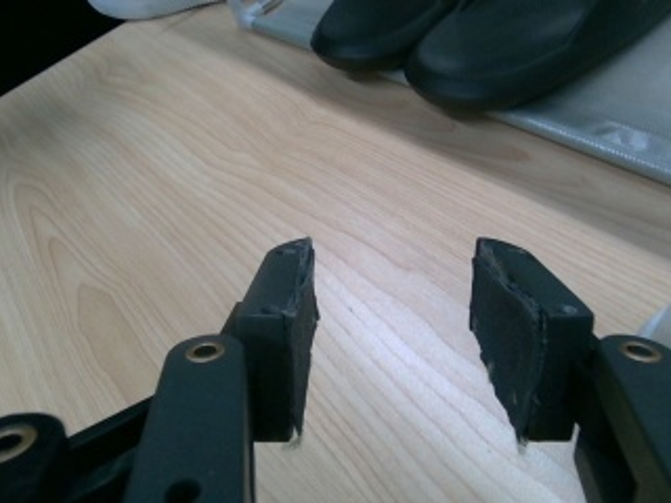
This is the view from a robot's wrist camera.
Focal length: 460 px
Distance of the point at (363, 474) from camera < 20 in?
Yep.
Need depth of the point at (87, 395) from the camera. Measure in inches.
9.0 in.
What depth does the camera see the point at (131, 386) at, in inches?
8.9 in.
Any idea how far the point at (363, 474) is from the point at (368, 172), in inches?
6.4 in.
Determine the distance from the point at (87, 395) to the point at (131, 386). Measure in inches.
0.9 in.
The point at (30, 172) vs the point at (368, 172): is the first one farther from the camera?
Yep.
Camera-to-point at (76, 401) range, in inches?
9.0 in.
